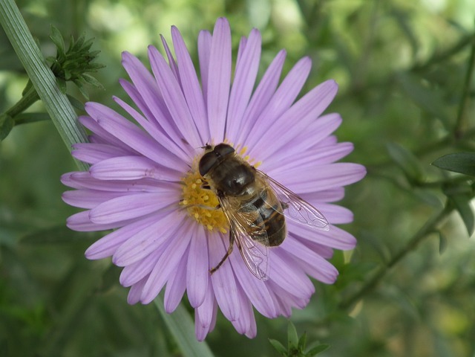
Operator: For a two-finger grasp, how wide is the flower at <173, 178>? Reply in plain English.
Robot: The flower at <173, 178>: about 3.3cm.
Operator: What's the depth to the insect? Reply in plain English.
Robot: It's 10.4cm away.
